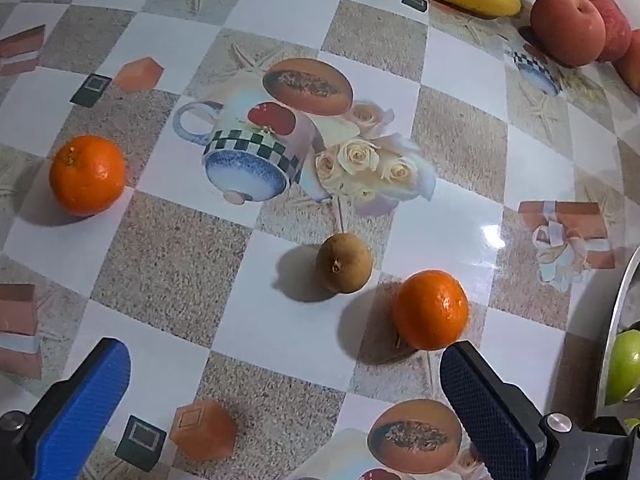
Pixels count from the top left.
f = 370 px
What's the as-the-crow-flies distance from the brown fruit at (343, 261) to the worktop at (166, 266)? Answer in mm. 83
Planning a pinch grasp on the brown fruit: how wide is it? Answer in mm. 26
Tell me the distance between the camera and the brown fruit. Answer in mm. 158
